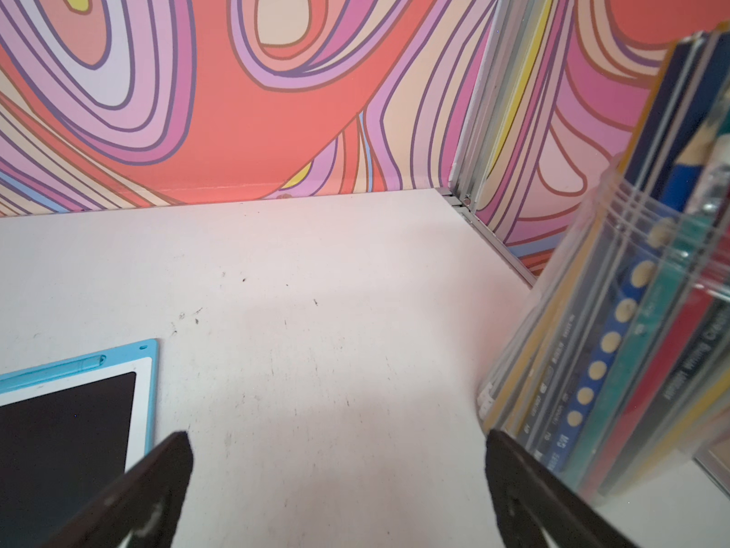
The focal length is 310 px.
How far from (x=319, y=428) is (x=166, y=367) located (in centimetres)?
11.5

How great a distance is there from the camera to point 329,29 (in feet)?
1.10

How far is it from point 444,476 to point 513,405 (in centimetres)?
5.5

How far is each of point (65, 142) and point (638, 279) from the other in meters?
0.50

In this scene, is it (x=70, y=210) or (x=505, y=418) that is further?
(x=70, y=210)

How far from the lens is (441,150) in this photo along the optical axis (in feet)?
1.49

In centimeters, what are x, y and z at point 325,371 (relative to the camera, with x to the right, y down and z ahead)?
(-3.0, 6.5, 21.9)

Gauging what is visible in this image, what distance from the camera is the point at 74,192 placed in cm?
35.0

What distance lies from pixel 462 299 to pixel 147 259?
0.30 m

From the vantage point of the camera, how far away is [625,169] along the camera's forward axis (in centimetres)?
11.6

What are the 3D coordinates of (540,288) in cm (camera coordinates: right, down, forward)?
(8.8, 0.7, 16.1)

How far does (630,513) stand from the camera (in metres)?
0.18

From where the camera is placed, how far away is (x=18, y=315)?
223mm

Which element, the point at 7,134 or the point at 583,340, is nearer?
the point at 583,340

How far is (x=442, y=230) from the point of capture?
0.39 m

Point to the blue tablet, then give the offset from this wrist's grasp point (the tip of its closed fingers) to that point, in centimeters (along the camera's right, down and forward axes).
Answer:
(27, 427), offset (-19.3, 3.3, 7.2)

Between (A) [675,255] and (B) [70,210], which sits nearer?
(A) [675,255]

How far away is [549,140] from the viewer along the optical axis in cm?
35.2

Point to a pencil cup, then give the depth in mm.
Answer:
(653, 332), 115 mm
